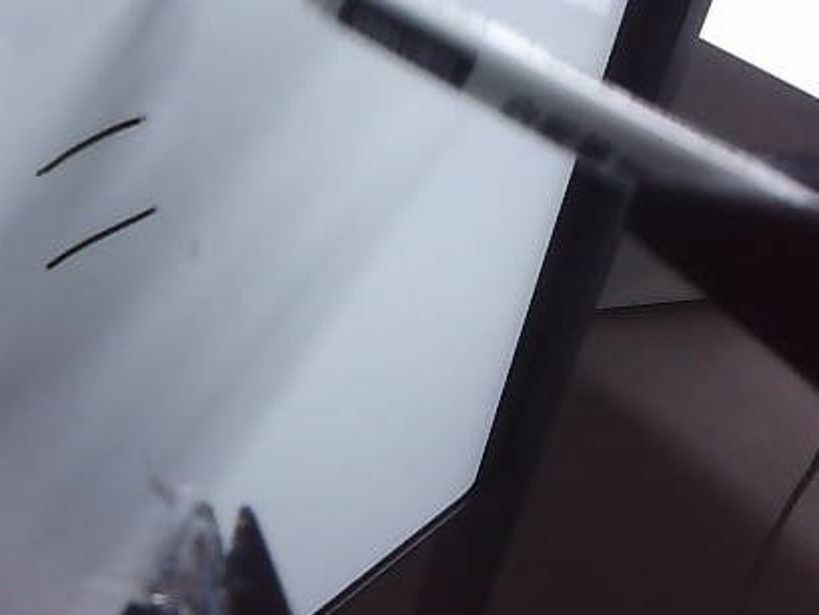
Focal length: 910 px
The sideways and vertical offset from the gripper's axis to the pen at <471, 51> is 38 millimetres right and 19 millimetres up.
